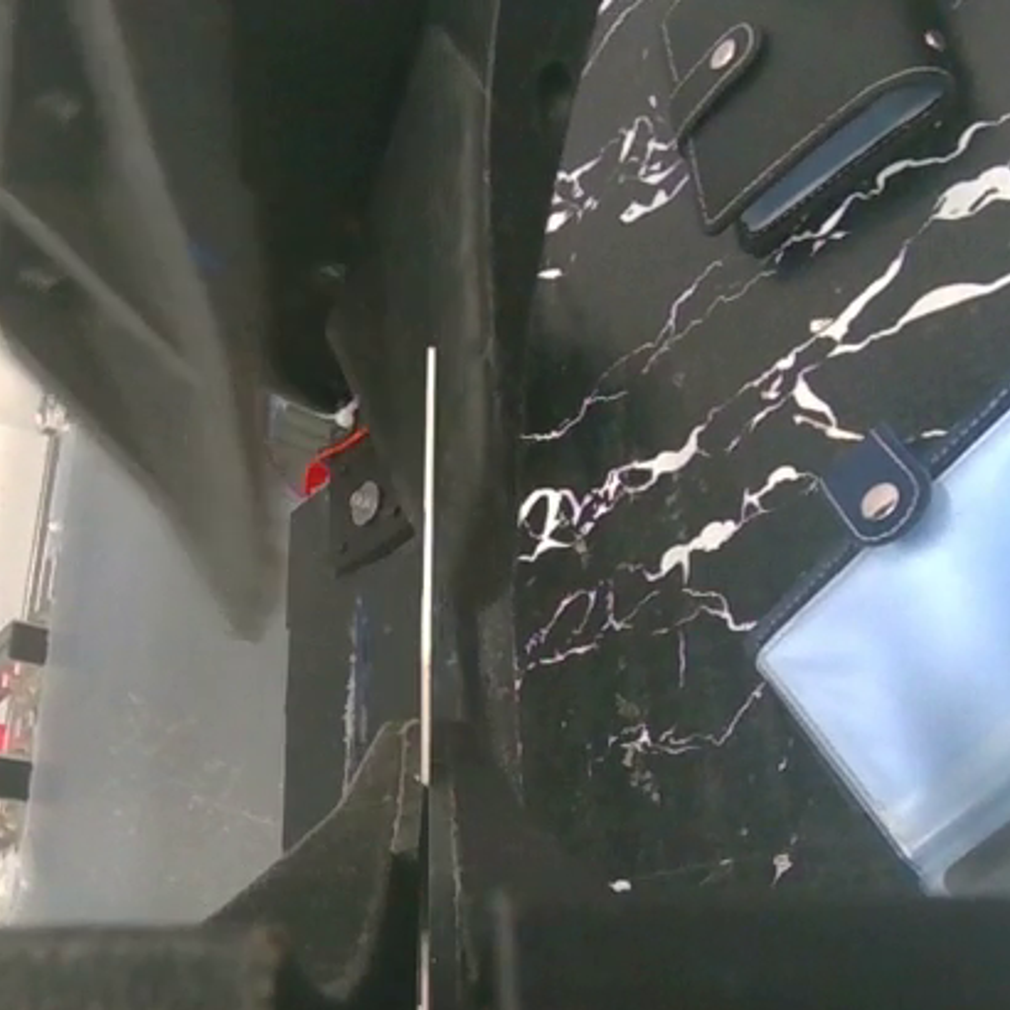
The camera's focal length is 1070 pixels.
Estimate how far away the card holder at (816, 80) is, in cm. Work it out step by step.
Physical span ≈ 8.1 cm
Edge pixels: (676, 126), (942, 126)
Span in the image = 942 - 676 = 266 px
Distance from the camera = focal length * physical span / span in the image = 1070 * 8.1 / 266 = 32.6 cm
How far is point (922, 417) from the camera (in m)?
0.269
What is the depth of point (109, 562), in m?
0.765
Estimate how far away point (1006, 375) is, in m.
0.254
